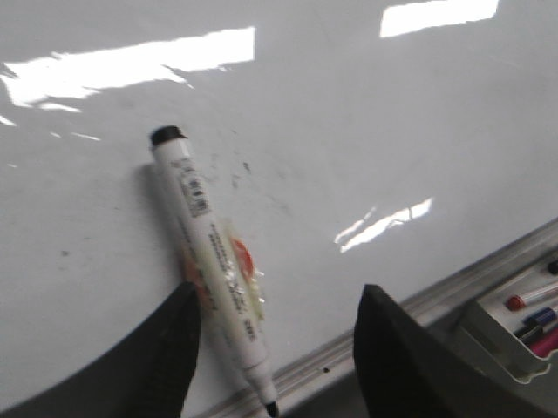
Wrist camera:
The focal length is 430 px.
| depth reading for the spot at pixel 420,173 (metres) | 0.27 |
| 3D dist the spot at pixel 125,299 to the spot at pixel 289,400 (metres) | 0.09 |
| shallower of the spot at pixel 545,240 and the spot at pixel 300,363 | spot at pixel 300,363 |
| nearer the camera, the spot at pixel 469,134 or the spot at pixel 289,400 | spot at pixel 289,400 |
